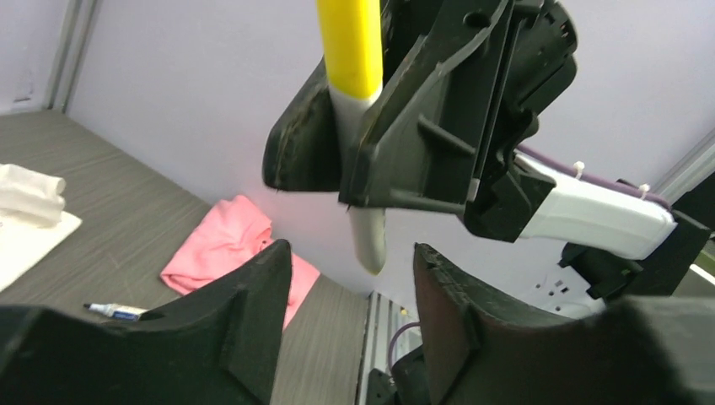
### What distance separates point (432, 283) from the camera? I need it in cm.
~11.0 cm

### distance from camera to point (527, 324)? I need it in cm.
~6.5 cm

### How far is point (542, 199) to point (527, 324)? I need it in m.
~0.229 m

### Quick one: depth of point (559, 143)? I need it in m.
~0.635 m

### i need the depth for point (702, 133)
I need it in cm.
~60.8 cm

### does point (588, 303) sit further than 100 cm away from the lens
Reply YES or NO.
NO

